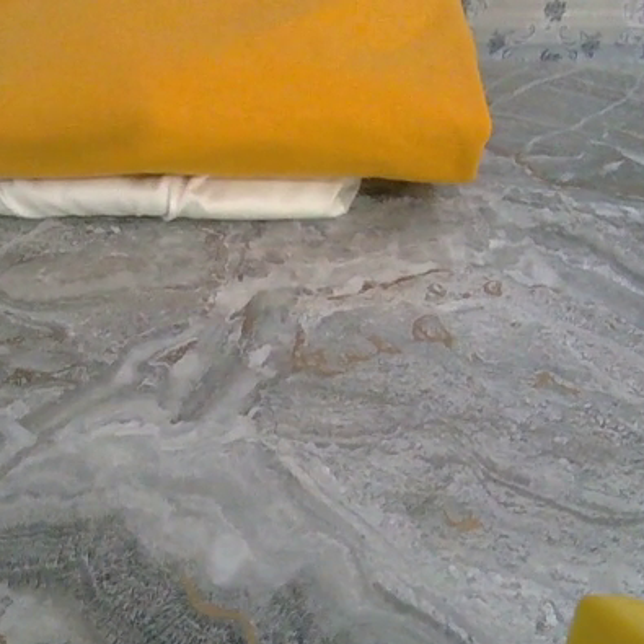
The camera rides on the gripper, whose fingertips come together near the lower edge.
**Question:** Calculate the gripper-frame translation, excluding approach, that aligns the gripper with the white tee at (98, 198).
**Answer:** The offset is 6.2 cm left and 3.0 cm up.

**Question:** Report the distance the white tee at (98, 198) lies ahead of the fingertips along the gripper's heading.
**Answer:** Around 20.9 cm to go.

